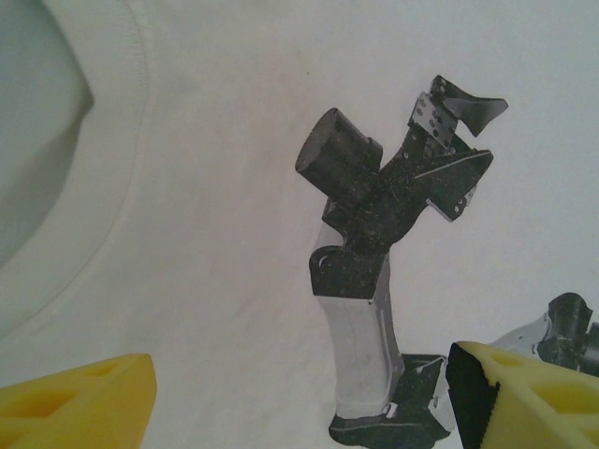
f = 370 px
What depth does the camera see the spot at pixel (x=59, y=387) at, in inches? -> The spot at pixel (x=59, y=387) sits 2.8 in from the camera.
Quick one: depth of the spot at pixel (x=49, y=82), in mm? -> The depth of the spot at pixel (x=49, y=82) is 136 mm.
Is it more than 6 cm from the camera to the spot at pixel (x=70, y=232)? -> yes
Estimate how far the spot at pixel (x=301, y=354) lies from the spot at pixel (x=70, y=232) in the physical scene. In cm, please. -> The Euclidean distance from the spot at pixel (x=70, y=232) to the spot at pixel (x=301, y=354) measures 11.7 cm.
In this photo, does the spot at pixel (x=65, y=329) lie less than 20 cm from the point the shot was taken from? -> yes
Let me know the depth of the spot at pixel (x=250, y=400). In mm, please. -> Looking through the camera, the spot at pixel (x=250, y=400) is about 176 mm away.
